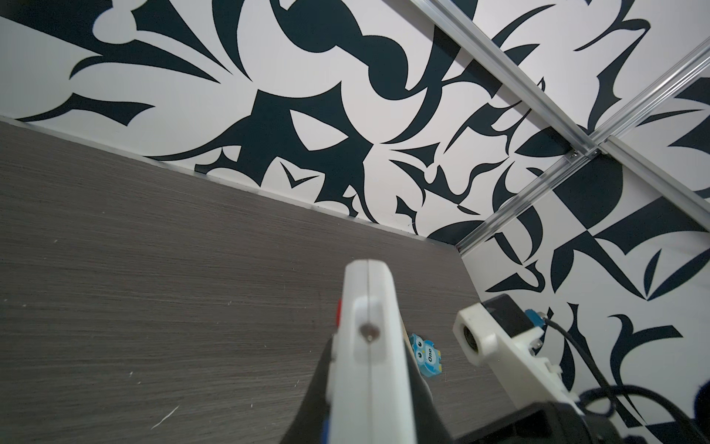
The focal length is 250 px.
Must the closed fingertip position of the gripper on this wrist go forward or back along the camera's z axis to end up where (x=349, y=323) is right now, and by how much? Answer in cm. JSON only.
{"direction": "back", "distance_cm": 2.8}

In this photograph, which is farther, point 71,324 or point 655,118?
point 655,118

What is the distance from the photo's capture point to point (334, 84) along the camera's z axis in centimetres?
42.3

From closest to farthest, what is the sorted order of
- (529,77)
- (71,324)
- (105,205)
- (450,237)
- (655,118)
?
1. (71,324)
2. (105,205)
3. (529,77)
4. (655,118)
5. (450,237)

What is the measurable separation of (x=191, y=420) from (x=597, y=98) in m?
0.861

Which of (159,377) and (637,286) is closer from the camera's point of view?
(159,377)

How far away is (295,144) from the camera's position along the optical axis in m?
0.484

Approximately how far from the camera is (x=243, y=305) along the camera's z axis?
361 millimetres

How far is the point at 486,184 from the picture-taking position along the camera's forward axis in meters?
0.675

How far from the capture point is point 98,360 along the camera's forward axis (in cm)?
25.6

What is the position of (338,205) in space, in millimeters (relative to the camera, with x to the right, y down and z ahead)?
(-63, -17, 616)

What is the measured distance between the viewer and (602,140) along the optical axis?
58.3 centimetres

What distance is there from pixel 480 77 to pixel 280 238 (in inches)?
18.37

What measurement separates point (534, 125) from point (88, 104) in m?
0.823

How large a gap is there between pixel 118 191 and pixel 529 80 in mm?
687

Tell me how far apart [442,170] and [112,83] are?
61.5 cm

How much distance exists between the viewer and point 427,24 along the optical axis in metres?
0.385

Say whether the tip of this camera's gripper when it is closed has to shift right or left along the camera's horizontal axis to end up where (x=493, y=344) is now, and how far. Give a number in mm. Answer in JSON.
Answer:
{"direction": "right", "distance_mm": 95}

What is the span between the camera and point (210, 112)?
1.360 feet

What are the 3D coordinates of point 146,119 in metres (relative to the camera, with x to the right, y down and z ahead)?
(-0.355, -0.141, 0.403)

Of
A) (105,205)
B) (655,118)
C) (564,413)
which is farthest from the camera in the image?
(655,118)

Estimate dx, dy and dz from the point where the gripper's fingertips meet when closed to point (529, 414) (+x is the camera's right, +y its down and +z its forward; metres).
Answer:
(0.078, 0.037, 0.022)

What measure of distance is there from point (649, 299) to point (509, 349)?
560mm

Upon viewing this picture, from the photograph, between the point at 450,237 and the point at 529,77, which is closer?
the point at 529,77

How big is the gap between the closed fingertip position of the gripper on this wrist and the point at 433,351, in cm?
45.1

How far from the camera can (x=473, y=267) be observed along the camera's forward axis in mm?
817

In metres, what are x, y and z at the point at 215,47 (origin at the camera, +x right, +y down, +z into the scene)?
(-0.215, -0.222, 0.357)
